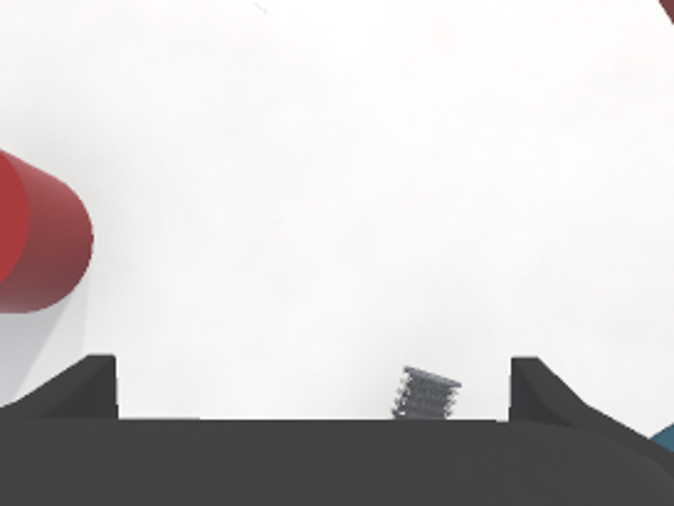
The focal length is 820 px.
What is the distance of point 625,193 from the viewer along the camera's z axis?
281mm

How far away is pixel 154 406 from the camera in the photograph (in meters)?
0.28

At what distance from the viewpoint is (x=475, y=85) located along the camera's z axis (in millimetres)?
285

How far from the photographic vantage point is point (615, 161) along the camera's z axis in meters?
0.28

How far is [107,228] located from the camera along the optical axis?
11.09 inches

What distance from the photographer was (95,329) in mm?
279

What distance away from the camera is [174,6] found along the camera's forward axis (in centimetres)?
28.8

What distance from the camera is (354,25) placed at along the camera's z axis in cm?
28.7
